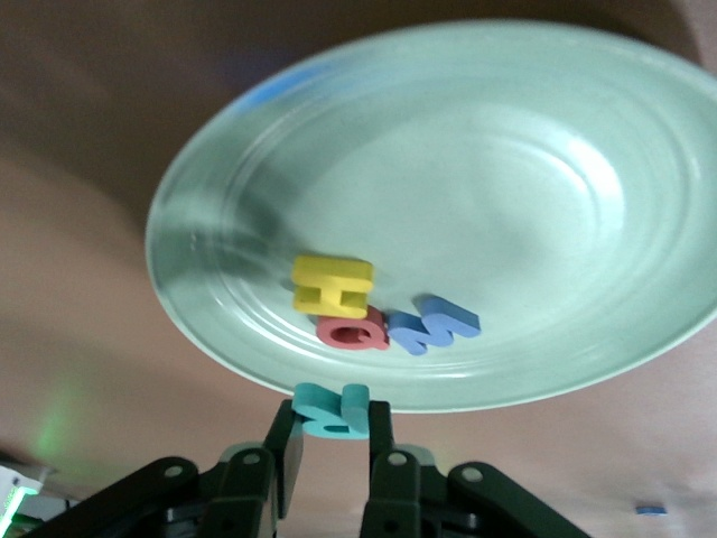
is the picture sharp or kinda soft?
a bit soft and blurry
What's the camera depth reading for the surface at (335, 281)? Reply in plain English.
Looks like 0.169 meters.
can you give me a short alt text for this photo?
a robot gripper holds a teal piece beside a pale green plate with a few colorful letters on it.
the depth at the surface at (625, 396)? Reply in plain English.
Looks like 0.292 meters.
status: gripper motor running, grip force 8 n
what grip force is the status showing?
the grip force is 8 n.
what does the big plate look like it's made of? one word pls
plastic
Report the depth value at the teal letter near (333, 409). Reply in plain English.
The camera is 0.136 meters from the teal letter near (333, 409).
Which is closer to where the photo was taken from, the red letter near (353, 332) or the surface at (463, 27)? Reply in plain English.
The surface at (463, 27) is nearer the lens.
